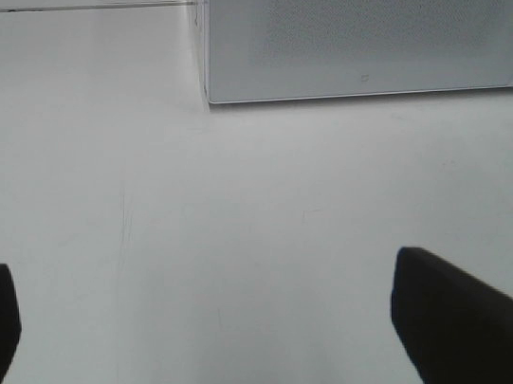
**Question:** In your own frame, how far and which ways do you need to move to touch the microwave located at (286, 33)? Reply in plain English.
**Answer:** Estimate: 8.3 centimetres right, 3.8 centimetres up and 37.8 centimetres forward.

